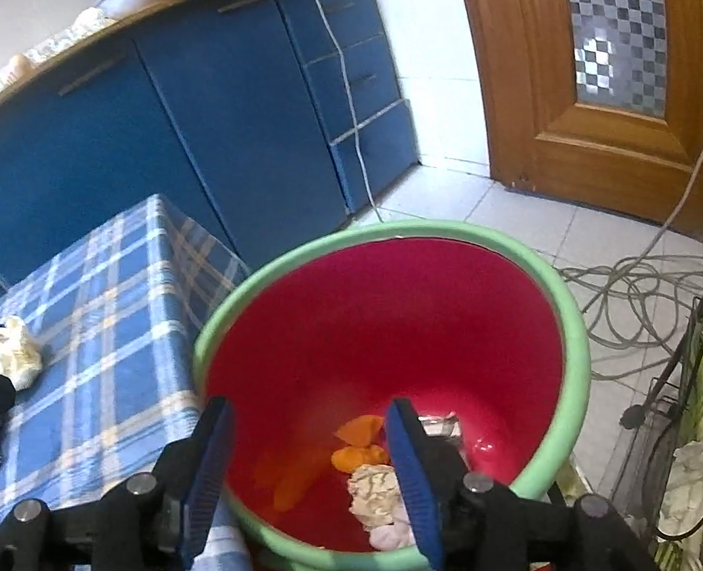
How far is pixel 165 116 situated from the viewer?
705 millimetres

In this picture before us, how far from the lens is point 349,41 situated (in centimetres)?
100.5

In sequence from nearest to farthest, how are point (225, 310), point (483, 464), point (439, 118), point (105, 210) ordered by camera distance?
point (225, 310) < point (483, 464) < point (105, 210) < point (439, 118)

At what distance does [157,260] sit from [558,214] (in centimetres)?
109.9

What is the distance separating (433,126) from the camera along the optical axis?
128.9 centimetres

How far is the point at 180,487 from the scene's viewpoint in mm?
72

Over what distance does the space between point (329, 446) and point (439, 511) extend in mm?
343

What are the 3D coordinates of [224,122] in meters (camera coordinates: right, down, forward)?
(-0.275, -0.368, 0.815)

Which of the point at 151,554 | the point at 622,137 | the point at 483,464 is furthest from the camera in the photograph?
the point at 622,137

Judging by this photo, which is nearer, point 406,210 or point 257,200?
point 257,200

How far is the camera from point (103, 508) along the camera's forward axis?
5.9cm

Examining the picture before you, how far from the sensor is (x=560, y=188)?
1.065 m

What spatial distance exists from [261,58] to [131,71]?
322 millimetres

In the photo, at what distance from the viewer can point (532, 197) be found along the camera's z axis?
1155 mm

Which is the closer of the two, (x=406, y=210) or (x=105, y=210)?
(x=105, y=210)

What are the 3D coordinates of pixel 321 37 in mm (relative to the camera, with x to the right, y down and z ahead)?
(-64, -667, 931)

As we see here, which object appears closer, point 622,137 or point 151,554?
point 151,554

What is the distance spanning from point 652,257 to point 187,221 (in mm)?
1099

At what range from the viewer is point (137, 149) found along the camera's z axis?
0.684m

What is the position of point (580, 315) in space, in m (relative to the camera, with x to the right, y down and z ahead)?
(0.124, 0.015, 0.192)

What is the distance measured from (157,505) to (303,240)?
1078mm

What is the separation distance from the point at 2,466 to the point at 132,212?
1.088 feet

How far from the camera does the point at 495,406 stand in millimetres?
379
